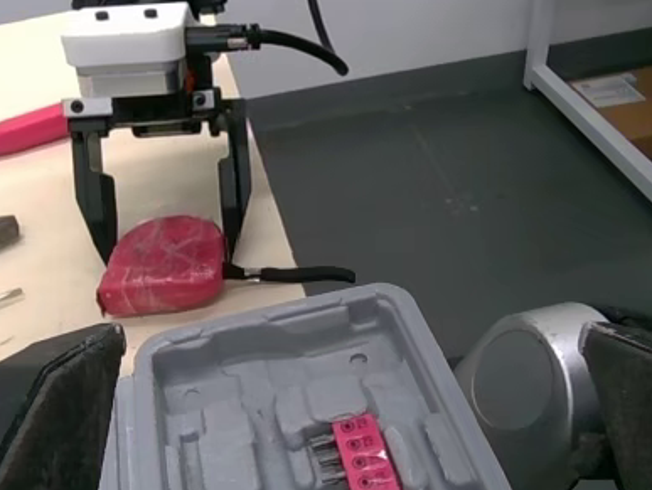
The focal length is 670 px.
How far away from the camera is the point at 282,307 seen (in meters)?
0.28

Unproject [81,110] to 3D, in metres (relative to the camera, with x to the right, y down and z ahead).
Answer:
(-0.111, -0.061, 0.297)

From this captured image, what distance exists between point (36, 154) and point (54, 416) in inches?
16.22

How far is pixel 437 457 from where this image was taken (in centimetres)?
22.7

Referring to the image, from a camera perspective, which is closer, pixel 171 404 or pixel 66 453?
pixel 66 453

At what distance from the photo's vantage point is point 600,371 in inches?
3.84

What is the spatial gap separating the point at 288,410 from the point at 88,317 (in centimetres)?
12.8

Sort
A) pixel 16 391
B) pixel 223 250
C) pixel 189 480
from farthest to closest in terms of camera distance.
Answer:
pixel 223 250, pixel 189 480, pixel 16 391

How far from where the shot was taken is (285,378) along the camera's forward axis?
26.9 cm

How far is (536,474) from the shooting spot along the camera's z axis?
1.092 ft

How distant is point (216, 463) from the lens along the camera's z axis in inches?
8.98

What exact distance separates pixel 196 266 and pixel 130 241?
0.04m

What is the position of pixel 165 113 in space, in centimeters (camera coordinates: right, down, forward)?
(-7.3, -6.0, 30.0)

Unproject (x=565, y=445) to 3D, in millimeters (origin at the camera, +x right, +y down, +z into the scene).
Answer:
(116, 97, 318)

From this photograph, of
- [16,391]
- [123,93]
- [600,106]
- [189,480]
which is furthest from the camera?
[600,106]

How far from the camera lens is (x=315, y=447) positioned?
236 mm

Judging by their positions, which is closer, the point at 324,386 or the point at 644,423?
the point at 644,423

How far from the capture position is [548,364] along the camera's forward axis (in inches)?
13.13

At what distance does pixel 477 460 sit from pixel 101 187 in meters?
0.21

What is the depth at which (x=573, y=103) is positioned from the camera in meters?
1.58

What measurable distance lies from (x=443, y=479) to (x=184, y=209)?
217mm

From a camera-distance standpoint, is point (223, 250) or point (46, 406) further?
point (223, 250)

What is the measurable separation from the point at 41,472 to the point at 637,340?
0.07 metres
